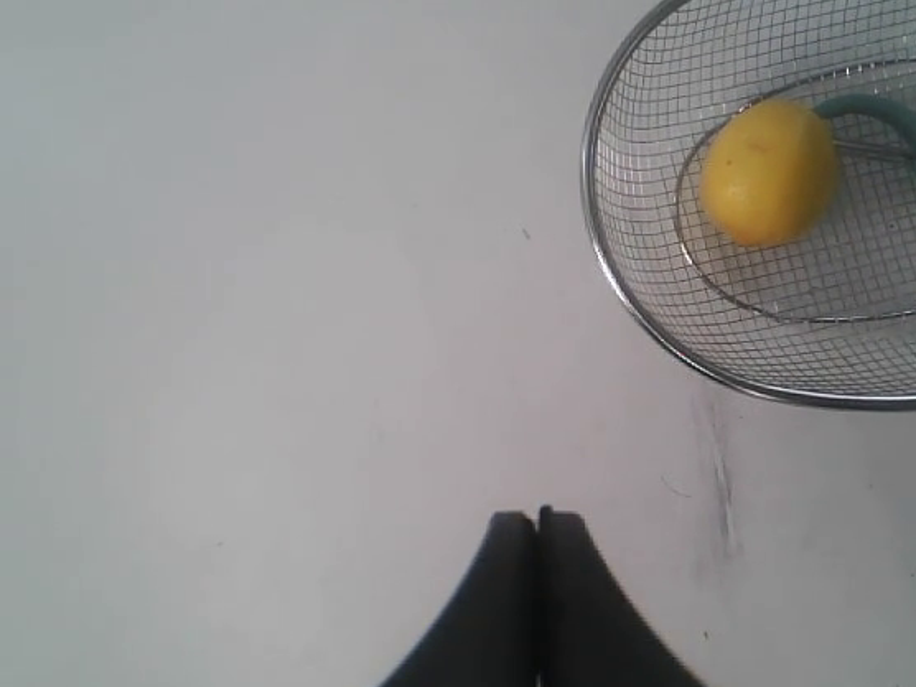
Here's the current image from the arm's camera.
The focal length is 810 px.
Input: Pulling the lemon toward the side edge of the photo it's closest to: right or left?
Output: right
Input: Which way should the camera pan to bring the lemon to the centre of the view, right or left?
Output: right
